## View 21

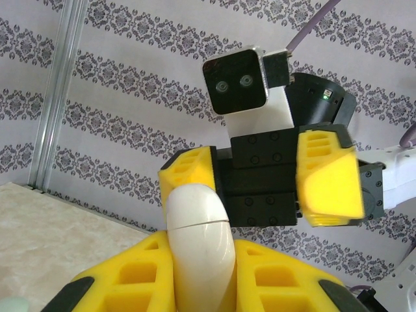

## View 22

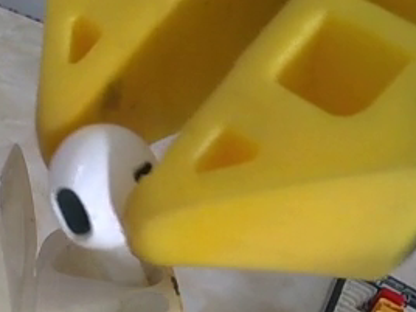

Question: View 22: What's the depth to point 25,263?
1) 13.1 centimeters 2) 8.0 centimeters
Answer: 2

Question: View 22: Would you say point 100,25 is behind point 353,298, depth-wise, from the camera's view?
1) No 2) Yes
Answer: 1

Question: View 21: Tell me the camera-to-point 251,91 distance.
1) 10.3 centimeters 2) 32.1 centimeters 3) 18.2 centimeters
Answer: 3

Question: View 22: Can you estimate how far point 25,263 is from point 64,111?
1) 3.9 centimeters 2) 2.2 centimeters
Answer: 2

